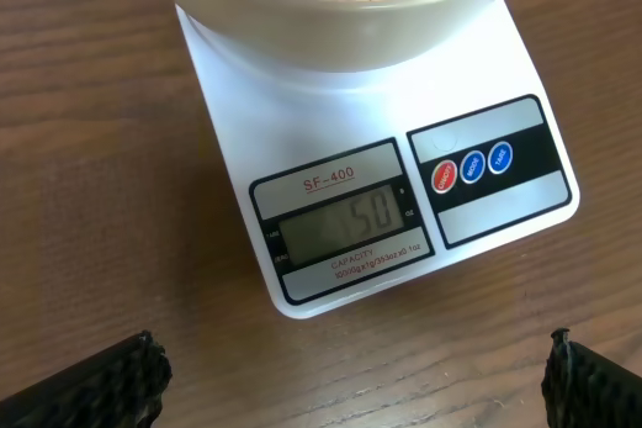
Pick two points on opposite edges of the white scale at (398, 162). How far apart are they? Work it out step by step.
True size ≈ 14.7 cm
Edges: (227, 168), (531, 61)
Size in pixels = √((531 - 227)² + (168 - 61)²) = 322 px
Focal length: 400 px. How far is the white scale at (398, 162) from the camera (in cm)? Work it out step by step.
Depth = focal length · true size / size in pixels = 400 · 14.7 / 322 = 18.3 cm
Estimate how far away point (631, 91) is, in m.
0.22
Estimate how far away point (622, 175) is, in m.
0.21
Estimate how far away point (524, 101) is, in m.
0.18
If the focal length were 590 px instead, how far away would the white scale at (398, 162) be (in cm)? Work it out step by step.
Depth = focal length · true size / size in pixels = 590 · 14.7 / 322 = 26.9 cm
